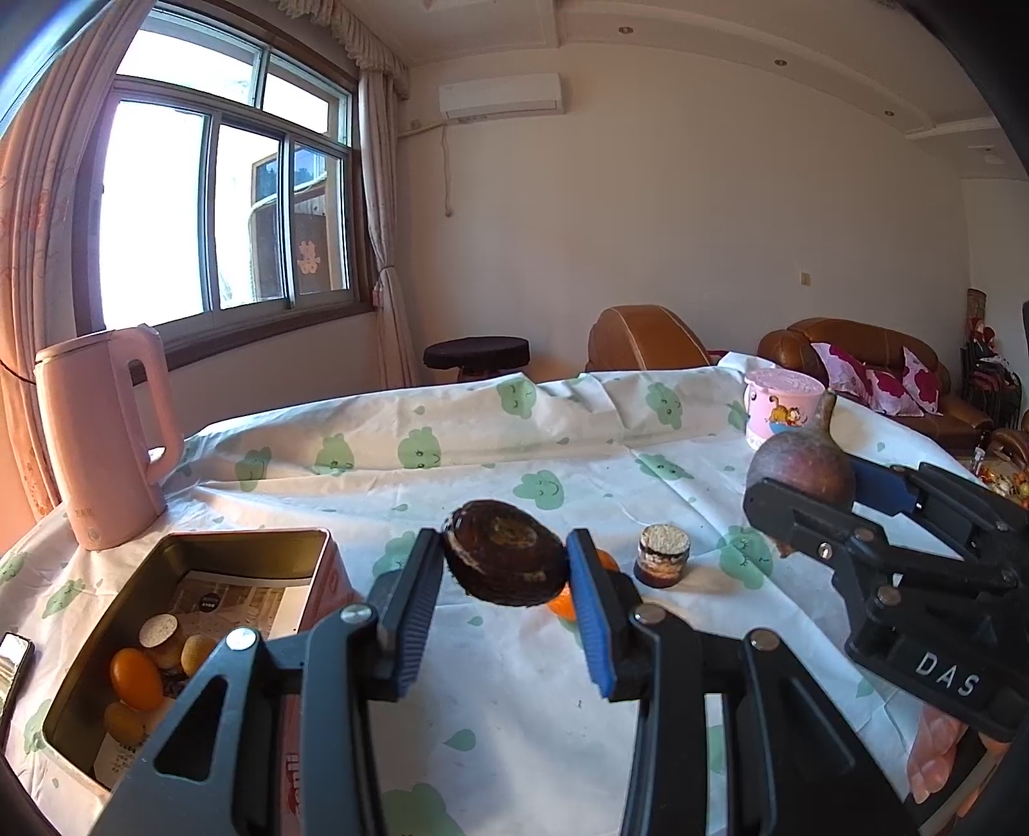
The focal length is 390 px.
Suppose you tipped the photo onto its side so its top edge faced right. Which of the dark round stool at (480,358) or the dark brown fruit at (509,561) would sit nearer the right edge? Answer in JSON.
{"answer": "the dark round stool"}
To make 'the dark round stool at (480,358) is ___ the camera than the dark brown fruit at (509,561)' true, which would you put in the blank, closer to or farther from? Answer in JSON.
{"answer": "farther from"}
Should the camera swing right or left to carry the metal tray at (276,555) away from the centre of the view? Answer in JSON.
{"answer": "right"}
